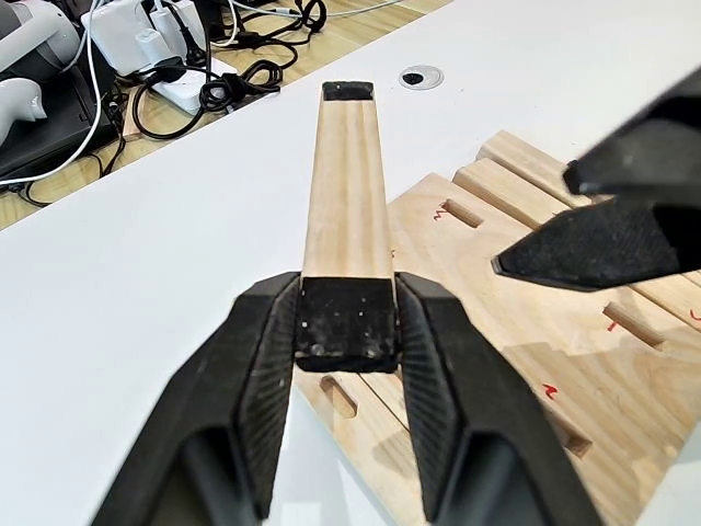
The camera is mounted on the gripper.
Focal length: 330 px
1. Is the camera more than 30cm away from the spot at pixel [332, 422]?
No
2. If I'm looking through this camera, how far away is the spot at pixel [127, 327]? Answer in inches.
10.7in
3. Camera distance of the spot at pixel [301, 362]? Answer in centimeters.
8.9cm
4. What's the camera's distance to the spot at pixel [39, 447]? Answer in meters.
0.227m
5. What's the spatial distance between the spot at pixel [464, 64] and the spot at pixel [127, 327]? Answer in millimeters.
496mm
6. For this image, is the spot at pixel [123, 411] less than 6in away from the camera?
No
